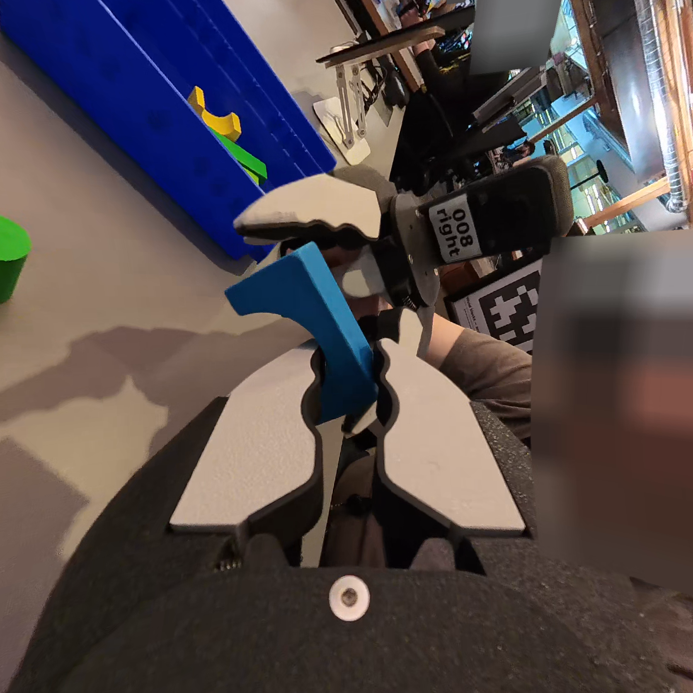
What is the distance between the camera and point (681, 31)? I need it in m. Number only. -> 4.275
Depth reading at point (282, 399)? I need it in m. Number only. -> 0.094
Between point (348, 294) and point (681, 31), what's the distance? I need it in m. Number only. -> 6.981
Depth estimate for point (95, 81), please. I need it in m. Number only. -> 0.318
Is point (348, 294) nearer to the point the photo was taken from than point (335, 391)? -> No.
